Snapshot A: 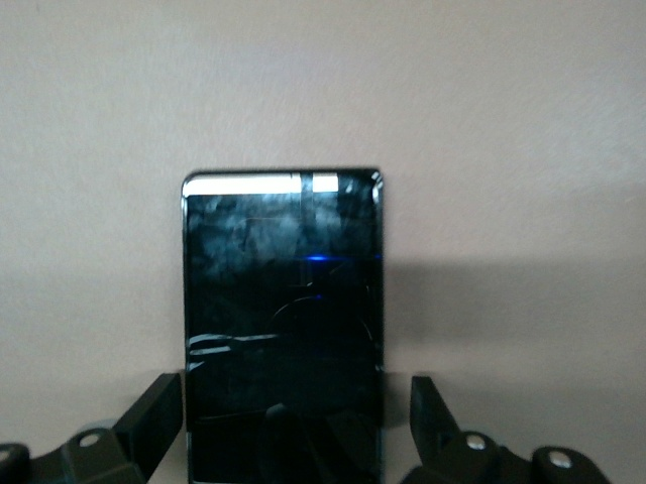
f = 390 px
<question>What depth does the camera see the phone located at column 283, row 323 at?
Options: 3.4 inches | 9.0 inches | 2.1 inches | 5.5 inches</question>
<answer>5.5 inches</answer>
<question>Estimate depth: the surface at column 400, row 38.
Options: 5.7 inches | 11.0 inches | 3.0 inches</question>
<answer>5.7 inches</answer>
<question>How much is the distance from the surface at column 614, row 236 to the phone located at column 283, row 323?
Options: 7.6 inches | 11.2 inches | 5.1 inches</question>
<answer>5.1 inches</answer>
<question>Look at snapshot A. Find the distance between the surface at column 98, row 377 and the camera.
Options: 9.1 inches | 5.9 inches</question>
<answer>5.9 inches</answer>
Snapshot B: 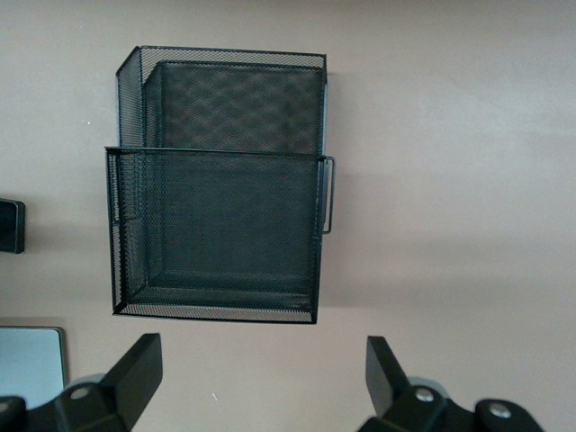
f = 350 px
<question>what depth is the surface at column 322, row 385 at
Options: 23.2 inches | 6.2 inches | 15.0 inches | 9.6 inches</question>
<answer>23.2 inches</answer>
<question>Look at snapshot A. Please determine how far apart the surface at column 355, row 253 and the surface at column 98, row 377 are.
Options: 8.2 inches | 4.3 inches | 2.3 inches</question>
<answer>4.3 inches</answer>
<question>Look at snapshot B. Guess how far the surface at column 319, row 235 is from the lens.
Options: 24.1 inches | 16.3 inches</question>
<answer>16.3 inches</answer>
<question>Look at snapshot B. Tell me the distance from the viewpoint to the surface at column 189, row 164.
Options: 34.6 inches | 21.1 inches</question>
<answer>21.1 inches</answer>
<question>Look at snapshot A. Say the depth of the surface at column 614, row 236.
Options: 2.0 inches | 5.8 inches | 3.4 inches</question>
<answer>5.8 inches</answer>
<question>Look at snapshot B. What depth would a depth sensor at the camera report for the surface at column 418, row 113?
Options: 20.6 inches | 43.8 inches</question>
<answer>20.6 inches</answer>
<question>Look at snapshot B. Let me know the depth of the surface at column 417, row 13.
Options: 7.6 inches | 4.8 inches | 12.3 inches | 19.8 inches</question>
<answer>19.8 inches</answer>
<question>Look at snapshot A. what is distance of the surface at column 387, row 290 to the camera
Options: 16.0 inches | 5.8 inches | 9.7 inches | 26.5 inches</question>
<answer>5.8 inches</answer>
